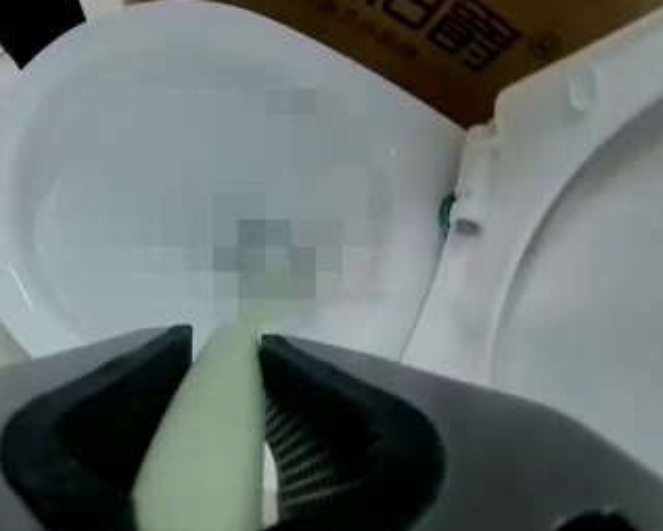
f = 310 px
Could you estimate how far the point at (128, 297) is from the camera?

approximately 24.8 cm

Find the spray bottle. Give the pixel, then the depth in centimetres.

This photo doesn't show any spray bottle.

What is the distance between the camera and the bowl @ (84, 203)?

approximately 22.9 cm

